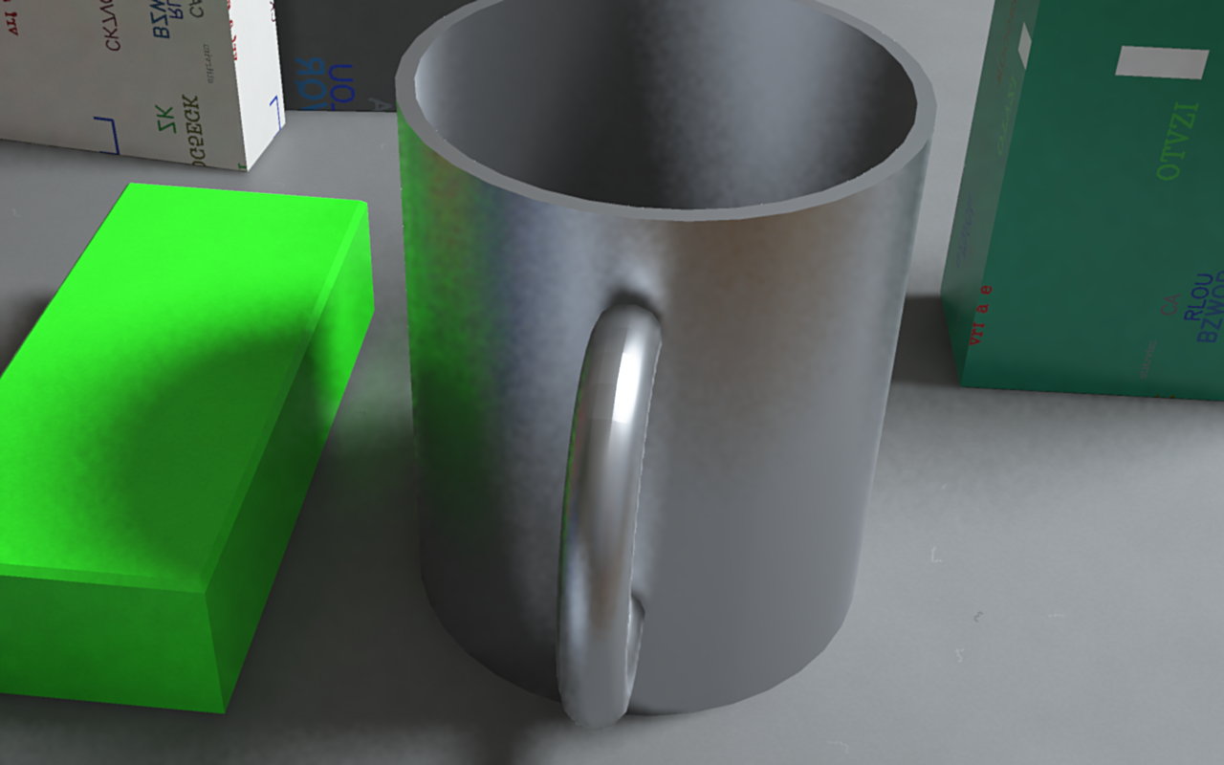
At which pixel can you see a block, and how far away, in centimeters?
(171, 439), 28.5 centimeters

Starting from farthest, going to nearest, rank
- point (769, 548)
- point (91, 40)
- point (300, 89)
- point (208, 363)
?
1. point (300, 89)
2. point (91, 40)
3. point (208, 363)
4. point (769, 548)

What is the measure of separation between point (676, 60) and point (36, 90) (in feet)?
0.676

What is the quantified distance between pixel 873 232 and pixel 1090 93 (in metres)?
0.102

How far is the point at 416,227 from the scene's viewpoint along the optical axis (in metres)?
0.246

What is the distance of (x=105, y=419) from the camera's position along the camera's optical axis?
0.288m

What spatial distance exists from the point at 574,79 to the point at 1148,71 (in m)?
0.112

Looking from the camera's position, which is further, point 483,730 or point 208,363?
point 208,363

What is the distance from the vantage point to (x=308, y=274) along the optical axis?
0.328m

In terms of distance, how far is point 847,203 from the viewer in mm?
226

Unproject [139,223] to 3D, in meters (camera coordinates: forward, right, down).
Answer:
(0.342, -0.101, -0.034)

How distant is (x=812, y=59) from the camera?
0.919 feet

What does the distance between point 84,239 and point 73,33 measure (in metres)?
0.055

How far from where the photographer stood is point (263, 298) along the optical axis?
0.321 m

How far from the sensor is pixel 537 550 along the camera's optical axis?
0.854 feet

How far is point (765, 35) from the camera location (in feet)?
0.931

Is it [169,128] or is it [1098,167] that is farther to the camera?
[169,128]

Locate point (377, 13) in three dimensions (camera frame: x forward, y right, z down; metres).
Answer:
(0.432, -0.063, -0.099)
